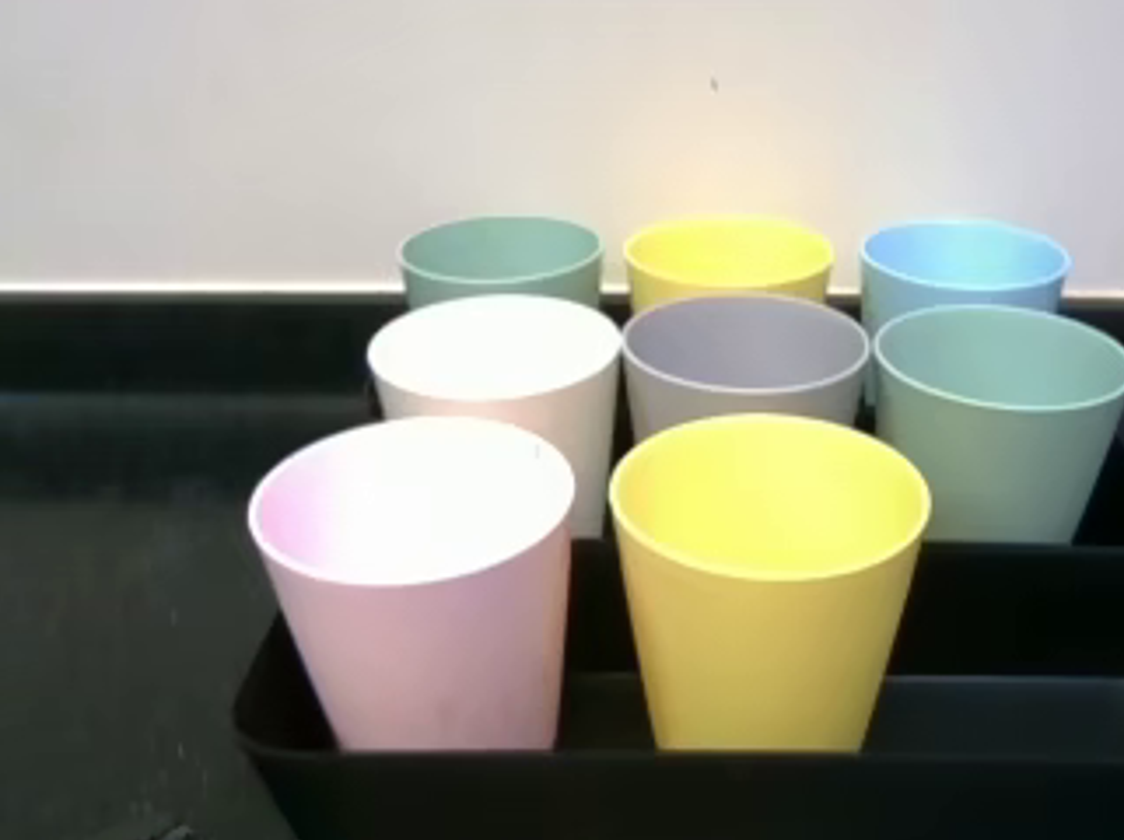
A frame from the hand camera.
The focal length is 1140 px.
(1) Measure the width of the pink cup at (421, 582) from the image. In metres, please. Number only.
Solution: 0.066
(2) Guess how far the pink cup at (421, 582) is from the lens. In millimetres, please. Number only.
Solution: 238
